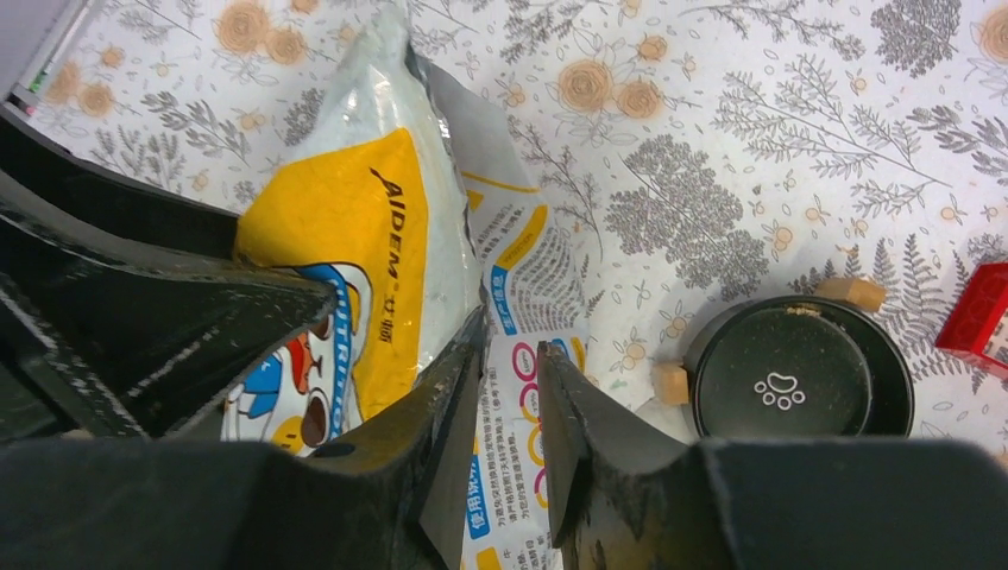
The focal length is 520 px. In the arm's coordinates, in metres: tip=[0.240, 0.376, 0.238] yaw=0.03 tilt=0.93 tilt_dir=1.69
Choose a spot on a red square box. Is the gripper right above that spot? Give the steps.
Red square box: at (975, 333)
Spot straight below the gripper: (548, 330)
Error right in the picture ≈ 0.270 m
Error up in the picture ≈ -0.001 m
Picture right, in the arm's axes = (cos(yaw), sin(yaw)) = (cos(0.03), sin(0.03)) = (1.000, 0.030)
Picture up, in the arm's axes = (-sin(yaw), cos(yaw)) = (-0.030, 1.000)
Move = error right × picture right + error up × picture up = 0.270 × (1.000, 0.030) + (-0.001) × (-0.030, 1.000) = (0.270, 0.007) m
Target = tip + move = (0.240, 0.376) + (0.270, 0.007) = (0.510, 0.383) m
Length of the move = √(0.270² + 0.007²) = 0.270 m
Lined up (within 0.02 m)? 0.270 ≥ 0.02, so no
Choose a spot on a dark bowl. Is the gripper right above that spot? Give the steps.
Dark bowl: at (795, 365)
Spot straight below the gripper: (548, 330)
Error right in the picture ≈ 0.163 m
Error up in the picture ≈ -0.022 m
Picture right, in the arm's axes = (cos(yaw), sin(yaw)) = (cos(0.03), sin(0.03)) = (1.000, 0.030)
Picture up, in the arm's axes = (-sin(yaw), cos(yaw)) = (-0.030, 1.000)
Move = error right × picture right + error up × picture up = 0.163 × (1.000, 0.030) + (-0.022) × (-0.030, 1.000) = (0.164, -0.017) m
Target = tip + move = (0.240, 0.376) + (0.164, -0.017) = (0.404, 0.359) m
Length of the move = √(0.164² + (-0.017)²) = 0.165 m
Lined up (within 0.02 m)? 0.165 ≥ 0.02, so no
